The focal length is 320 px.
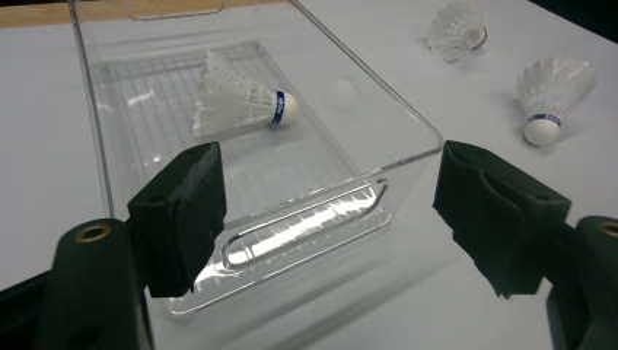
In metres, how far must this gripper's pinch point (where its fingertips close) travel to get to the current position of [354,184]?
0.039

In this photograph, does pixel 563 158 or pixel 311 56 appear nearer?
pixel 311 56

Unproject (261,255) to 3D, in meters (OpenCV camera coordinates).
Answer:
(-0.029, 0.049, 0.192)

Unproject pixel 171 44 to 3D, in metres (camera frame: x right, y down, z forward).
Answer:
(-0.144, -0.137, 0.329)

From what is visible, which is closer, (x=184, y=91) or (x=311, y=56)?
(x=311, y=56)

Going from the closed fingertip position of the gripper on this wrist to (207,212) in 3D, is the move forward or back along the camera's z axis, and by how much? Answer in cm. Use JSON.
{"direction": "back", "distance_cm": 1.9}

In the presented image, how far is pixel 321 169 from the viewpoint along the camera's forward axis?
24.2cm

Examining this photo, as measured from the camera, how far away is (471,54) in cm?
40.8

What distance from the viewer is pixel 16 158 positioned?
0.213 m

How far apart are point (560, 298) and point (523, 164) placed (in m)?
0.258

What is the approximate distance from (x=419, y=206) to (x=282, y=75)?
183mm

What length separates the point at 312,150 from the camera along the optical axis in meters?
0.254

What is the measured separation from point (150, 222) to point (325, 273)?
139 millimetres

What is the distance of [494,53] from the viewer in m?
0.418

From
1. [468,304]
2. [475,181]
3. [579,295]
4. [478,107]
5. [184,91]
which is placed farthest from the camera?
[478,107]

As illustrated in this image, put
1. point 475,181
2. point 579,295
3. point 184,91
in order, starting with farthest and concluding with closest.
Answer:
point 184,91 > point 475,181 > point 579,295

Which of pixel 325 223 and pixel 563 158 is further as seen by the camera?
pixel 563 158

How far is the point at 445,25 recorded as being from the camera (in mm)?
389

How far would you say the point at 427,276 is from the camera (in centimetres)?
19.9

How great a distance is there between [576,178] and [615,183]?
1.47 inches

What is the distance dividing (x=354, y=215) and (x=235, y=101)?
0.115m

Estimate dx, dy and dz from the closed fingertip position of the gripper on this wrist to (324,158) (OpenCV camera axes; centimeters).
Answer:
(0.7, -0.9, 14.3)

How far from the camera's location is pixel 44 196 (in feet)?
0.647

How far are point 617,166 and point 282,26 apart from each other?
33.9 cm

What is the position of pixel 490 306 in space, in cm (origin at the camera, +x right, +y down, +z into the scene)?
(11.0, 8.0, 19.1)

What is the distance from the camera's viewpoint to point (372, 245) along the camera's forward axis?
8.17 inches

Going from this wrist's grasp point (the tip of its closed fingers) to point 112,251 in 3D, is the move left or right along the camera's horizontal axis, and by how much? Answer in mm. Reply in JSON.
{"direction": "left", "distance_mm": 45}
